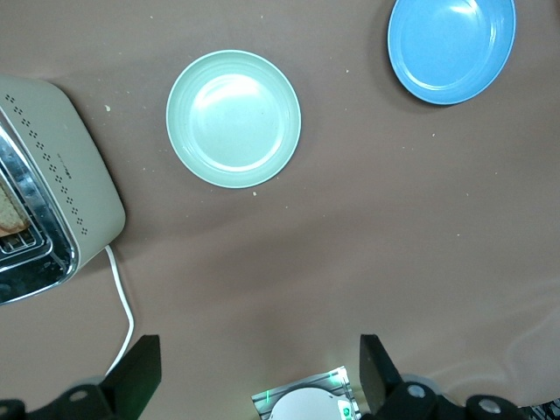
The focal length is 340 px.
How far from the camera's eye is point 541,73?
1.806ft

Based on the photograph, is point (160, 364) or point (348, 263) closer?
point (160, 364)

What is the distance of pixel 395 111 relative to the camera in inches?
21.52

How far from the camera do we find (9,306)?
57.0 centimetres

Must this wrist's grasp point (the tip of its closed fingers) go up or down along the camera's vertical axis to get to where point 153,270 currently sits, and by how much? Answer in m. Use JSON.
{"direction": "down", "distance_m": 0.036}

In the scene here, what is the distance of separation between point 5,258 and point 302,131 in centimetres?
41.7

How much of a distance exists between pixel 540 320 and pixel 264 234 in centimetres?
60.2

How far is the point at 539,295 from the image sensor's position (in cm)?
67.5

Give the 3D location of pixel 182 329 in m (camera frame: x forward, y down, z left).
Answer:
(0.618, 0.212, 0.184)

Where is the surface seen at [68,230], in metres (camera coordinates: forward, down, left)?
(0.376, 0.019, 0.239)

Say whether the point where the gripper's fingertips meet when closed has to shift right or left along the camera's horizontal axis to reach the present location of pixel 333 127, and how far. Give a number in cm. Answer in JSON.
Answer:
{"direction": "right", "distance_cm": 9.2}

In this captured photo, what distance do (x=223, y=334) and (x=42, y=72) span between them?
0.51m

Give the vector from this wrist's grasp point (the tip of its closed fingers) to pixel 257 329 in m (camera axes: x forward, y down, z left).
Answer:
(0.469, 0.154, 0.037)

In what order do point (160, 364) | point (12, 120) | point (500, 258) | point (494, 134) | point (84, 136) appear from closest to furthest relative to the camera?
point (160, 364) < point (12, 120) < point (84, 136) < point (494, 134) < point (500, 258)

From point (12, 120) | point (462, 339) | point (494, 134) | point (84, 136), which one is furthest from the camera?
point (462, 339)

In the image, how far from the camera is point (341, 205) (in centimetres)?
58.2

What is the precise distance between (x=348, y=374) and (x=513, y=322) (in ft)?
1.16

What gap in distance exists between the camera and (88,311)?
1.930 feet

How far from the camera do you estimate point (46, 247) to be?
0.37 meters

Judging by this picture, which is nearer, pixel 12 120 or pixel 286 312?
pixel 12 120

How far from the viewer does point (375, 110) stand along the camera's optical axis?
0.54m

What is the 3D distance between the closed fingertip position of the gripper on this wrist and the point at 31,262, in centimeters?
33.7

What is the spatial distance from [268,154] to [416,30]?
11.40 inches

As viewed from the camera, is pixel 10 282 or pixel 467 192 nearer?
pixel 10 282

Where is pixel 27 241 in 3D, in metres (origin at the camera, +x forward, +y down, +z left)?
(0.368, 0.031, 0.280)

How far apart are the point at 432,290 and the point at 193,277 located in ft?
1.47

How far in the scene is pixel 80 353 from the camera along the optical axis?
610 millimetres
